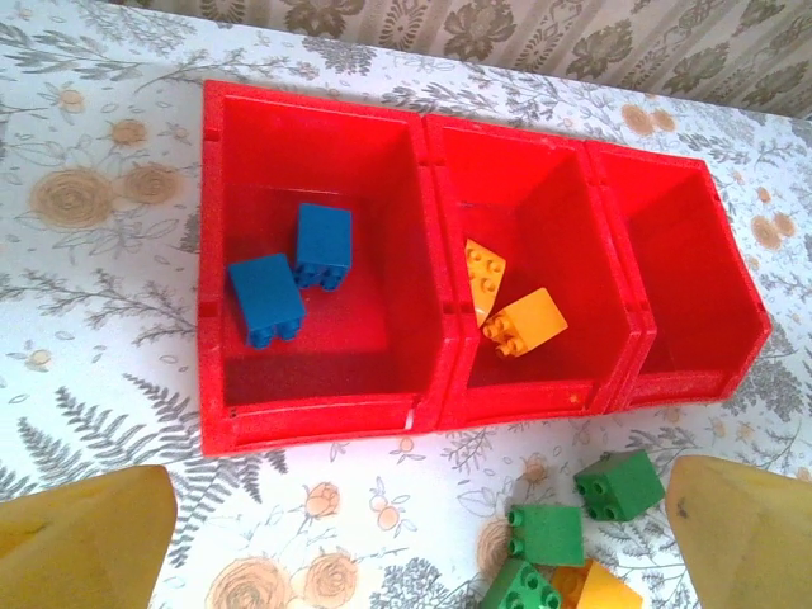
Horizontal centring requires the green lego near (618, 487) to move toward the left.
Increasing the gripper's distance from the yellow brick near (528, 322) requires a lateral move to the left.
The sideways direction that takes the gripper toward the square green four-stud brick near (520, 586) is right.
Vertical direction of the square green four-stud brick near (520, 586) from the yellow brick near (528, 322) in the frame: down
